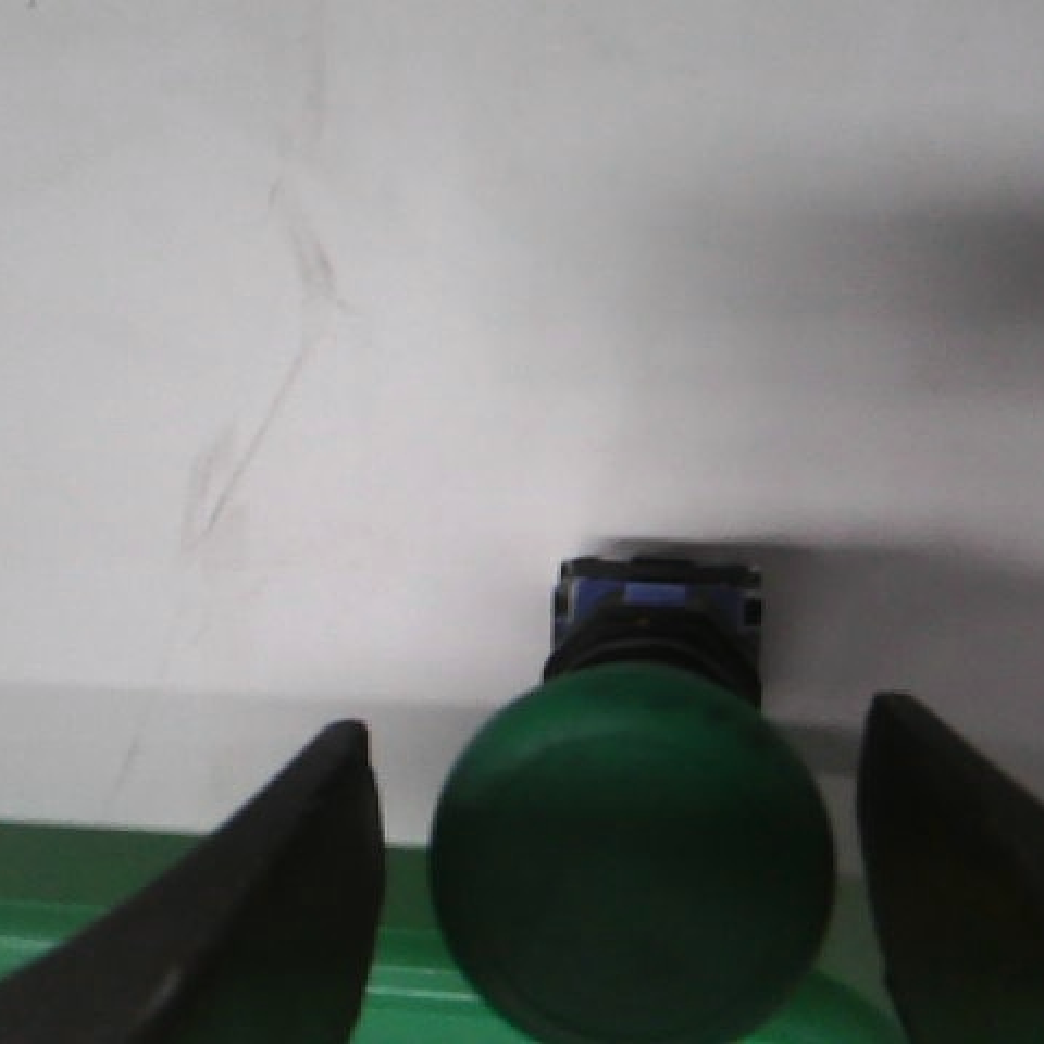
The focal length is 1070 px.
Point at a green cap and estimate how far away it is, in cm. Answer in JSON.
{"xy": [636, 851], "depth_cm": 10.0}
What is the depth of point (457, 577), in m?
0.178
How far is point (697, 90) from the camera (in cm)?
16.8
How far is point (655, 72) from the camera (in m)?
0.168
